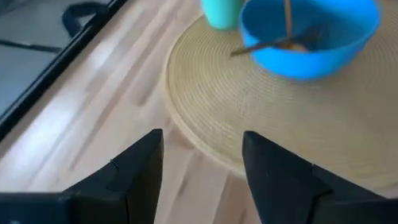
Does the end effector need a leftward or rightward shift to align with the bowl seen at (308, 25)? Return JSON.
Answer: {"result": "right"}
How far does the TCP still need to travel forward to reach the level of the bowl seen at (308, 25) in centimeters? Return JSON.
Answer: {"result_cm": 26.5}
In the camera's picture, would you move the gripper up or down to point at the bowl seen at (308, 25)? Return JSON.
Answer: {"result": "up"}
